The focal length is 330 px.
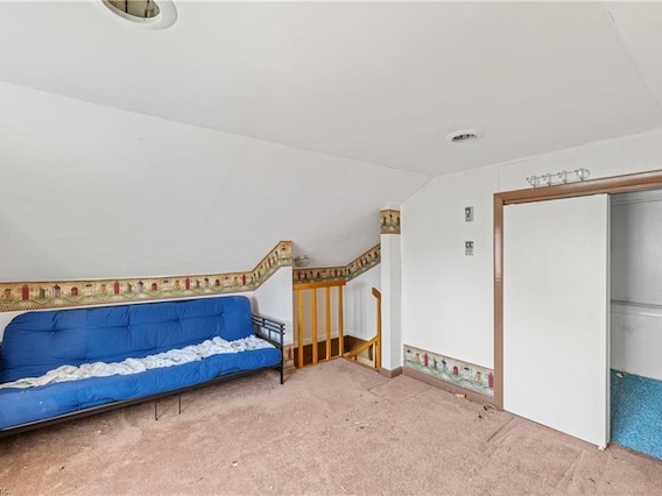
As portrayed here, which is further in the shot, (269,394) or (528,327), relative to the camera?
(269,394)

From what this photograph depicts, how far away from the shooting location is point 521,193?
2745mm

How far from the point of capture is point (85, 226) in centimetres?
266

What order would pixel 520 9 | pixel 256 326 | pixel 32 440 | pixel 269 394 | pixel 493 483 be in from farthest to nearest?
pixel 256 326 > pixel 269 394 > pixel 32 440 > pixel 493 483 > pixel 520 9

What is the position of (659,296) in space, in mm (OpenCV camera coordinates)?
(3501, 516, 3460)

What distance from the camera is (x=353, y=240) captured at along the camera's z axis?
441 cm

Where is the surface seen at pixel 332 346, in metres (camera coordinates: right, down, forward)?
(0.03, 1.49, 5.08)

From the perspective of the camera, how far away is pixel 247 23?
1083 mm

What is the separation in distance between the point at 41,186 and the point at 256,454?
2.25 meters

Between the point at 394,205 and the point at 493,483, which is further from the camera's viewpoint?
the point at 394,205

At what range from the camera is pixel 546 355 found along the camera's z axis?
2.60 meters

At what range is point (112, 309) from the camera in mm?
3219

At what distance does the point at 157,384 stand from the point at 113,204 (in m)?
1.46

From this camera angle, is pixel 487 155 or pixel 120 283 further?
pixel 120 283

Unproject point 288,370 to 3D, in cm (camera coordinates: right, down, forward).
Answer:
(-47, 138, 376)

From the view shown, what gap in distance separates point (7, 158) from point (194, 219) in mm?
1222

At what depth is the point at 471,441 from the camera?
2.42m

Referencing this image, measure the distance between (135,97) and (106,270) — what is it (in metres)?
2.17

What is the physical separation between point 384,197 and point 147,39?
8.80 feet

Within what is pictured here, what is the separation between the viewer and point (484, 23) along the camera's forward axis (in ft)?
3.46

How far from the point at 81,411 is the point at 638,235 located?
5.44m

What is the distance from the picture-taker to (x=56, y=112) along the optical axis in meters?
1.77

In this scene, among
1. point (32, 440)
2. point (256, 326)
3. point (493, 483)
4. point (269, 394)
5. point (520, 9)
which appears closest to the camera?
point (520, 9)
